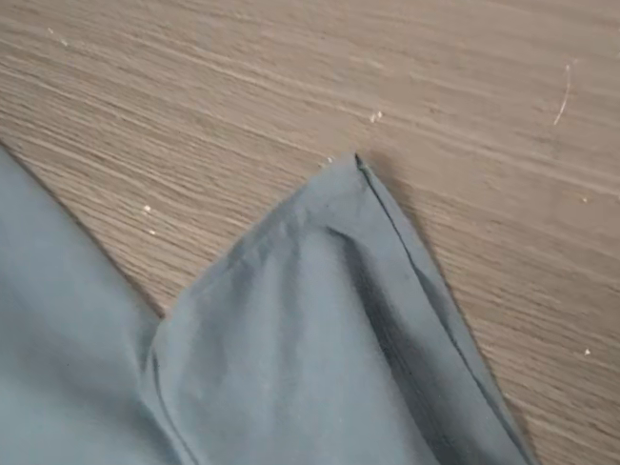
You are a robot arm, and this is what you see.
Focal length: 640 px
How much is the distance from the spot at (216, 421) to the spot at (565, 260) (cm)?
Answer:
14.3
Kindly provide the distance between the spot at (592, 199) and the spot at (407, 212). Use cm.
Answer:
7.6
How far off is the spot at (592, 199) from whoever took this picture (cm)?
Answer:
24.4
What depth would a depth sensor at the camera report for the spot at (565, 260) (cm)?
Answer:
23.7
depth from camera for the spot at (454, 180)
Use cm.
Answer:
26.7
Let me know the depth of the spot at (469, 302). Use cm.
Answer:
24.4
